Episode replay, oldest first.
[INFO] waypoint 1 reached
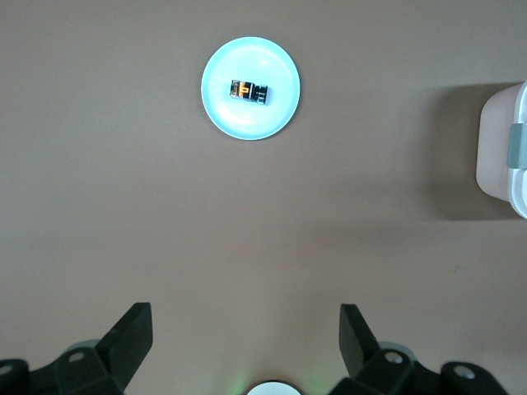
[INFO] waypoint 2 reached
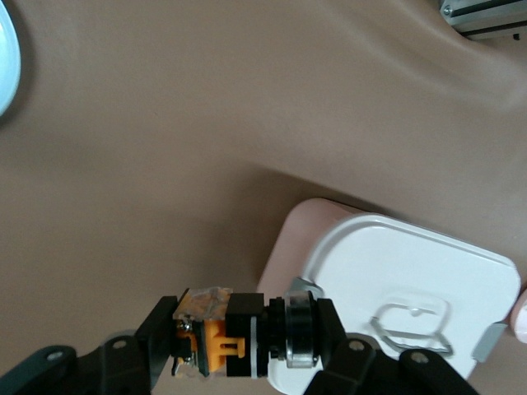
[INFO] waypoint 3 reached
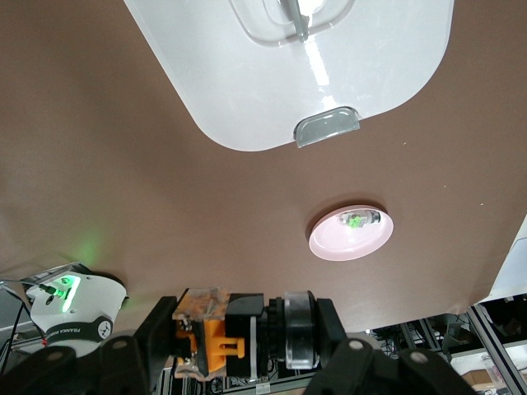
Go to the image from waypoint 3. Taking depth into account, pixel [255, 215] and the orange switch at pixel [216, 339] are 50.5 cm apart.
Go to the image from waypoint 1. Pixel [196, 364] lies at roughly 72.1 cm from the camera.
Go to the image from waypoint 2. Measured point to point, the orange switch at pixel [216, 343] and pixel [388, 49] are 43.5 cm apart.
